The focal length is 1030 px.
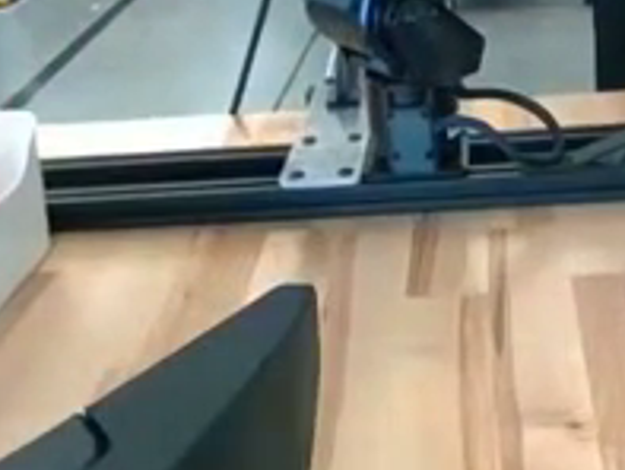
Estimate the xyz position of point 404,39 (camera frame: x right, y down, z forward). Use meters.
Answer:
(0.054, -0.113, 0.585)

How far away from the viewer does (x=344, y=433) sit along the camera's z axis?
45.3cm

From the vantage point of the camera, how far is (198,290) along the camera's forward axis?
1.894ft

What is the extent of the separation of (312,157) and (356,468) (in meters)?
0.267

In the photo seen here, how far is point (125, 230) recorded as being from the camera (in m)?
0.656

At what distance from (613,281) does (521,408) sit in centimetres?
11.4

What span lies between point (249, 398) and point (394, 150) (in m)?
0.556

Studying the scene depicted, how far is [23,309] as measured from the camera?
0.585 metres

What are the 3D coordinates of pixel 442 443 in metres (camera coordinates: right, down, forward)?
(0.056, 0.087, 0.438)

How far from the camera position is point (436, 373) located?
0.481 meters

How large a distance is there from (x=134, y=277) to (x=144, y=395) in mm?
526

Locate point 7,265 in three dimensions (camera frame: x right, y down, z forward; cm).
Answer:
(-16.4, 1.5, 59.0)

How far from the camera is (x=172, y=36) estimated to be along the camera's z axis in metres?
3.753

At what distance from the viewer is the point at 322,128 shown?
69.1 centimetres

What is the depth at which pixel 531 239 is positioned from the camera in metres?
0.575

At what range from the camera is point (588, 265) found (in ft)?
1.780
